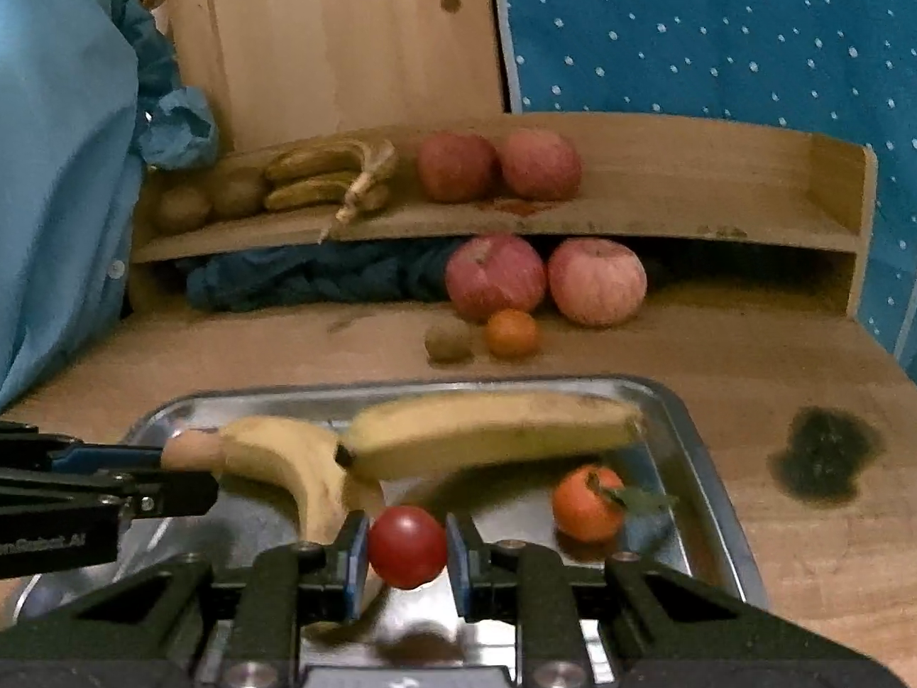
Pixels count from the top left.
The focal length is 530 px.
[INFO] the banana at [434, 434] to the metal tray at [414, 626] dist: 2.8 inches
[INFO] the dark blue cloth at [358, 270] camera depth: 16.5 inches
